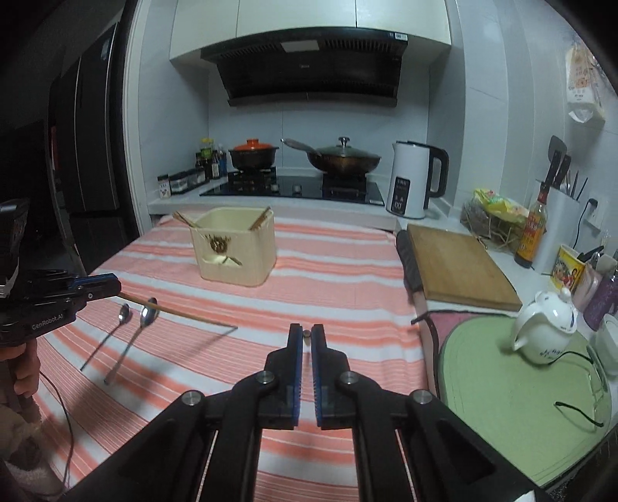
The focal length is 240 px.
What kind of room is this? A kitchen
Say the depth of the surface at x=418, y=351. Give it in mm. about 319 mm
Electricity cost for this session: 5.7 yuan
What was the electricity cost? 5.7 yuan
The surface at x=243, y=286 and the surface at x=444, y=372: which of them is farther from the lens? the surface at x=243, y=286
Measure the straight-line distance from the surface at x=418, y=252 to the wooden cutting board located at x=459, y=266. Give it in mm. about 94 mm
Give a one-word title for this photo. Kitchen
Tell me the distance from the viewpoint to the wooden cutting board located at x=459, y=266. Give it in mm. about 407 mm
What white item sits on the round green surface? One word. Teapot
